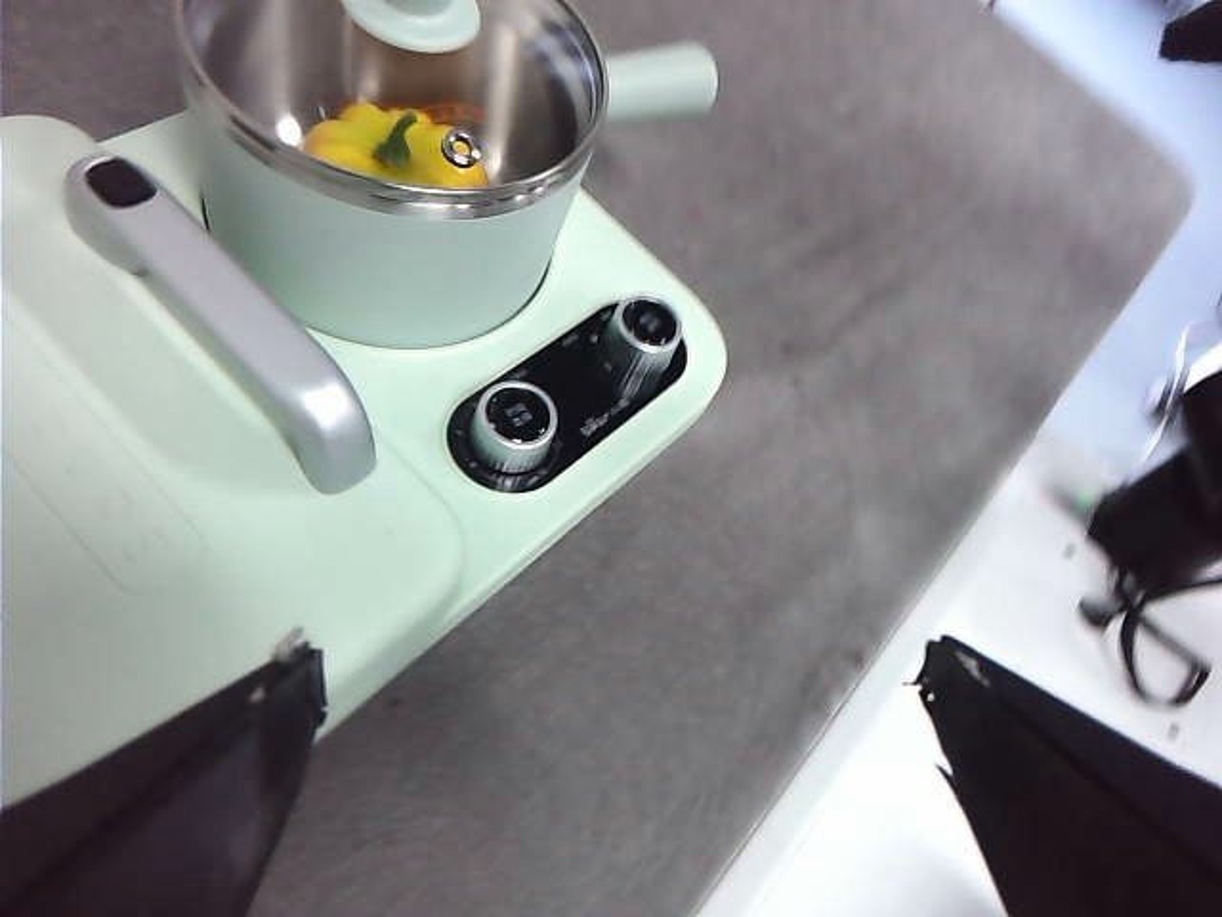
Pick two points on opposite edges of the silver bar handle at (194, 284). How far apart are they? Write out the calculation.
True size ≈ 14.2 cm
Endpoints: (80, 163), (369, 470)
Size in the image = √((369 − 80)² + (470 − 163)²) = 422 px
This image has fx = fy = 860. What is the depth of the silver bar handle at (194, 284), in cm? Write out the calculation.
Distance = focal length × true size ÷ size in the image = 860 × 14.2 ÷ 422 = 28.9 cm
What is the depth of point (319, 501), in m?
0.296
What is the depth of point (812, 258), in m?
0.566
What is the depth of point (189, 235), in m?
0.286
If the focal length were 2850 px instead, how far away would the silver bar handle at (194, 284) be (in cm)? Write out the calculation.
Distance = focal length × true size ÷ size in the image = 2850 × 14.2 ÷ 422 = 95.9 cm
